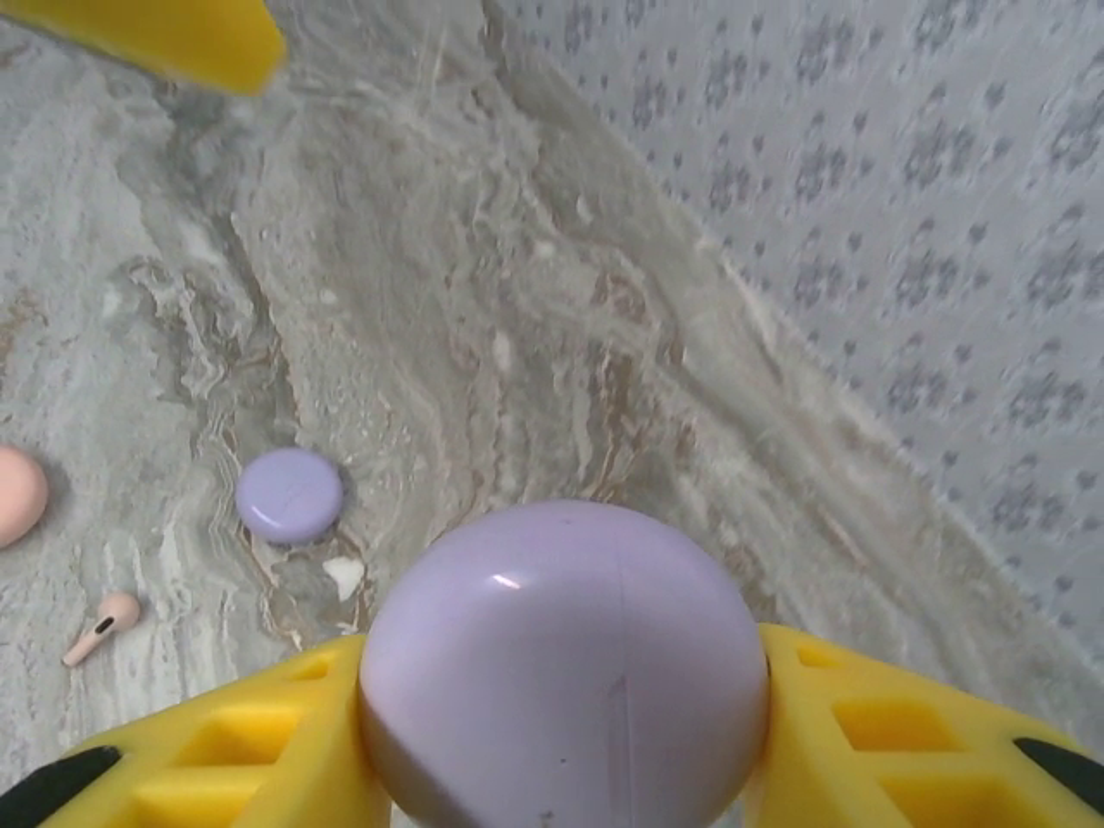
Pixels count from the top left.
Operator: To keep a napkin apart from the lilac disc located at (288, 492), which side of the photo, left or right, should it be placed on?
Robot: right
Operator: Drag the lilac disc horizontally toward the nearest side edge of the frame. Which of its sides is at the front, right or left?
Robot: left
